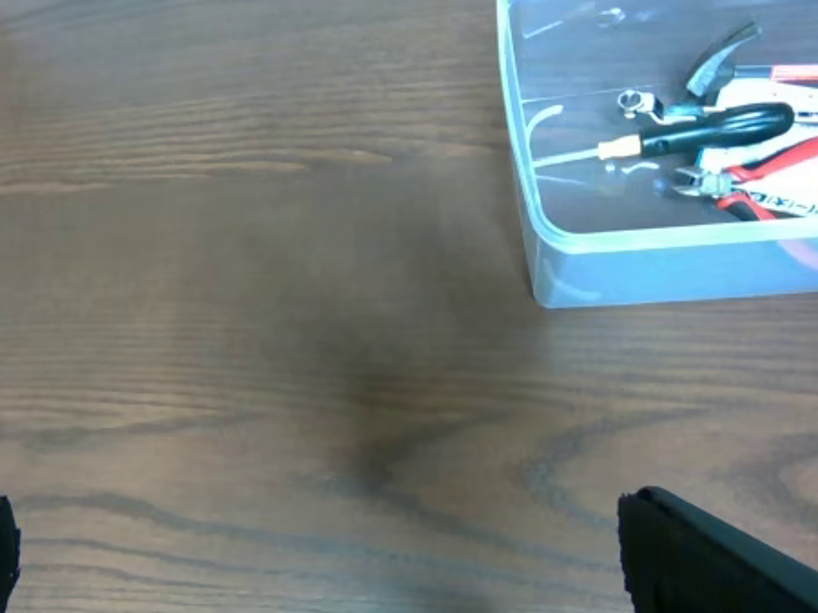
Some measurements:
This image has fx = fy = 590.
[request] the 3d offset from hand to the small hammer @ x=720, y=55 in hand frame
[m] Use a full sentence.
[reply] The TCP reaches the small hammer @ x=720, y=55 after a tool-frame translation of 0.223 meters right, 0.055 meters up and 0.301 meters forward.
